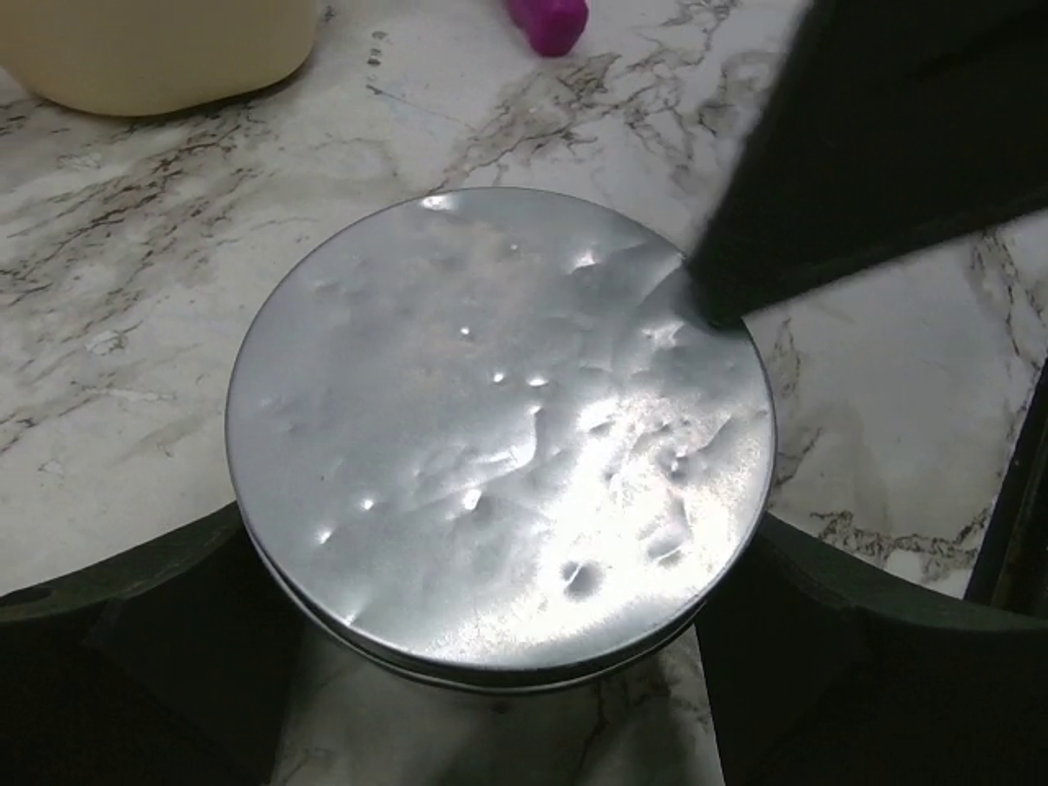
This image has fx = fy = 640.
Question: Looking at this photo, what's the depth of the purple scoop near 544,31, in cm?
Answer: roughly 25.7 centimeters

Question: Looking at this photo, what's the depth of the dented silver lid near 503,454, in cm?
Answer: roughly 9.1 centimeters

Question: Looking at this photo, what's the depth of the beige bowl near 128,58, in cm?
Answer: roughly 18.1 centimeters

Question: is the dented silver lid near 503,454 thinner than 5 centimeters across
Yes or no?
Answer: no

